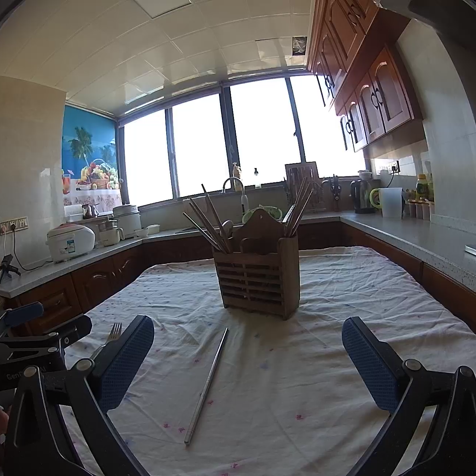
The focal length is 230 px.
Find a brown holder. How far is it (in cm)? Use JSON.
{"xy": [263, 283], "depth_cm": 38.0}
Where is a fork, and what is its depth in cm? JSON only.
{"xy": [116, 328], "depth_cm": 36.6}
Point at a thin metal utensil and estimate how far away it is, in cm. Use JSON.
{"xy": [214, 364], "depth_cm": 27.2}
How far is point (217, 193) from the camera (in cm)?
214.4
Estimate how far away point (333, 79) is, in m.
1.200
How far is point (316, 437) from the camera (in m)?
0.143
